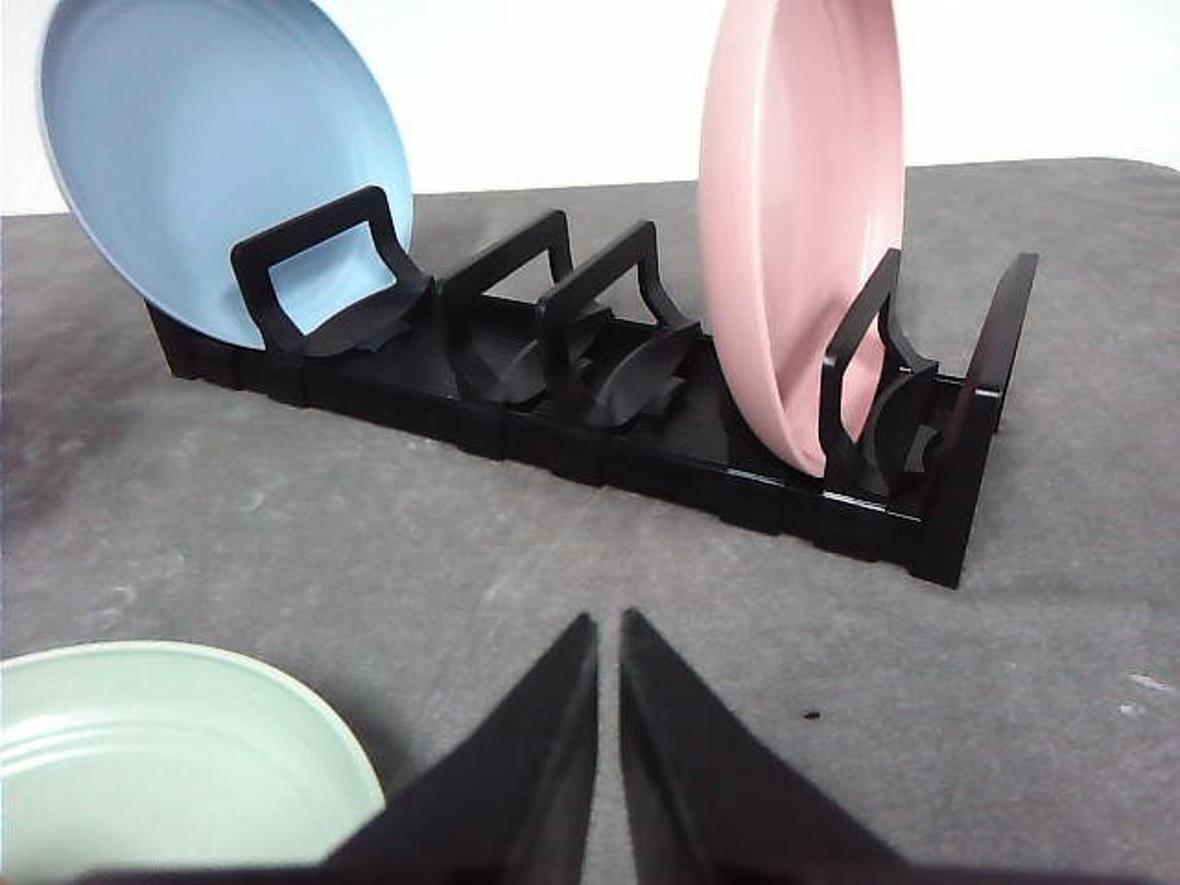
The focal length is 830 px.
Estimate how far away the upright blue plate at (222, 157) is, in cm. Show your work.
Actual size ≈ 19.0 cm
Edge pixels: (54, 174), (408, 174)
Apparent size = 408 − 54 = 354 px
Depth = focal length × actual size ÷ apparent size = 830 × 19.0 ÷ 354 = 44.5 cm
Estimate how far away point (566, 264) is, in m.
0.42
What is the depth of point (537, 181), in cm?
70.0
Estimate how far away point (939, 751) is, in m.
0.24
